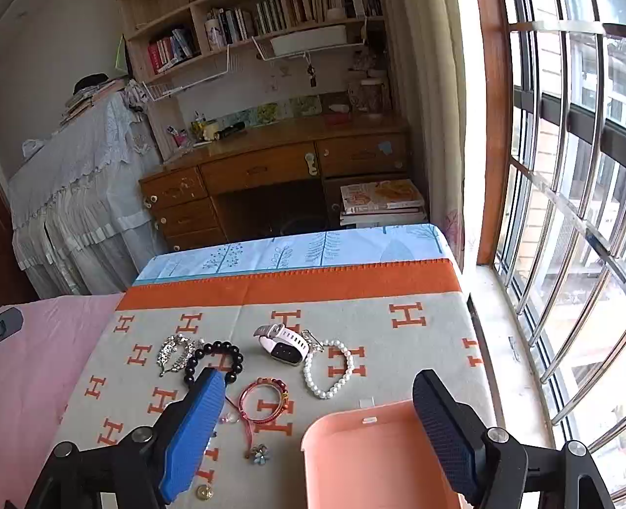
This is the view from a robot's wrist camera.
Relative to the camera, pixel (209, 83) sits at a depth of 1667 mm.
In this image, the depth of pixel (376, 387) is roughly 368 mm.
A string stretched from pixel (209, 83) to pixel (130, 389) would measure 1871 mm.
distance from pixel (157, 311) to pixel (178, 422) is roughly 603 mm
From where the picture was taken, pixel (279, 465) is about 304 mm away.
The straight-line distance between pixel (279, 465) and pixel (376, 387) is 165 mm.
